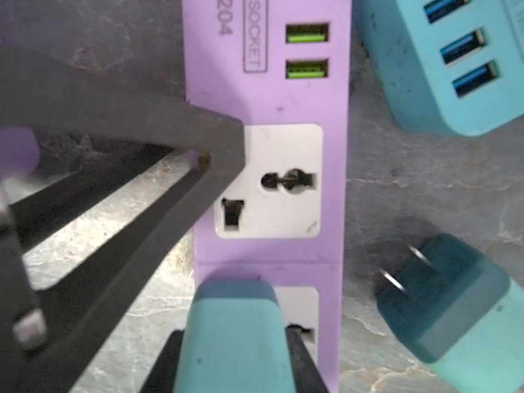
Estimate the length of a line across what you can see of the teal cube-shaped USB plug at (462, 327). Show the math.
Real size ≈ 3.9 cm
Opposite edges: (426, 365), (511, 278)
Size in the image = sqrt((511 - 426)^2 + (365 - 278)^2) = 122 px
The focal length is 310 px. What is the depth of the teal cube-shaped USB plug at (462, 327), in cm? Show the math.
Depth = focal length * real size / size in the image = 310 * 3.9 / 122 = 9.9 cm
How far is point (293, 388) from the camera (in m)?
0.066
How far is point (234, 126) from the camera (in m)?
0.089
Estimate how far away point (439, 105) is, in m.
0.092
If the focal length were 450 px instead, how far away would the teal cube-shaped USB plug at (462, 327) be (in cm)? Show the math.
Depth = focal length * real size / size in the image = 450 * 3.9 / 122 = 14.4 cm
